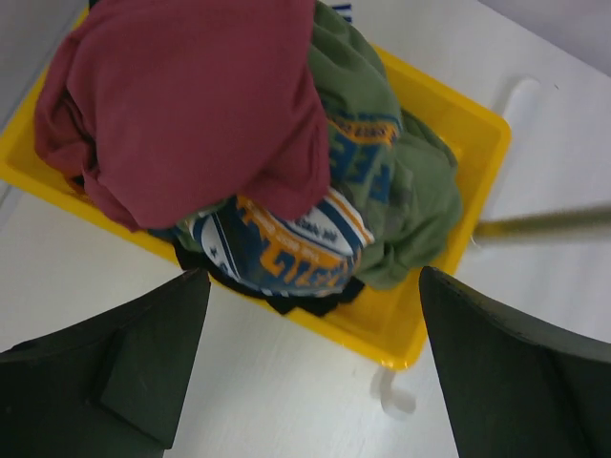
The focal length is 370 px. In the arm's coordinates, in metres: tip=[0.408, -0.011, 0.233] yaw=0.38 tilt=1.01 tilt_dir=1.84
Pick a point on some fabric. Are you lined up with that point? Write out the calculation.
Fabric: at (181, 119)
Going straight down, the gripper lands at: (290, 278)
Offset right in the image ≈ -0.064 m
Offset up in the image ≈ 0.089 m
Image right, in the arm's axes = (cos(yaw), sin(yaw)) = (cos(0.38), sin(0.38)) = (0.929, 0.371)
Image up, in the arm's axes = (-sin(yaw), cos(yaw)) = (-0.371, 0.929)
Move = offset right · image right + offset up · image up = -0.064 · (0.929, 0.371) + 0.089 · (-0.371, 0.929) = (-0.092, 0.059) m
Target = tip + move = (0.408, -0.011) + (-0.092, 0.059) = (0.316, 0.048) m
Distance to move = √((-0.092)² + 0.059²) = 0.109 m
Lined up (within 0.02 m)? 0.109 ≥ 0.02, so no
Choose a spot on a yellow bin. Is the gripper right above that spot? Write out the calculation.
Yellow bin: at (380, 326)
Going straight down, the gripper lands at: (290, 278)
Offset right in the image ≈ 0.101 m
Offset up in the image ≈ -0.047 m
Image right, in the arm's axes = (cos(yaw), sin(yaw)) = (cos(0.38), sin(0.38)) = (0.929, 0.371)
Image up, in the arm's axes = (-sin(yaw), cos(yaw)) = (-0.371, 0.929)
Move = offset right · image right + offset up · image up = 0.101 · (0.929, 0.371) + (-0.047) · (-0.371, 0.929) = (0.111, -0.006) m
Target = tip + move = (0.408, -0.011) + (0.111, -0.006) = (0.519, -0.017) m
Distance to move = √(0.111² + (-0.006)²) = 0.111 m
Lined up (within 0.02 m)? 0.111 ≥ 0.02, so no
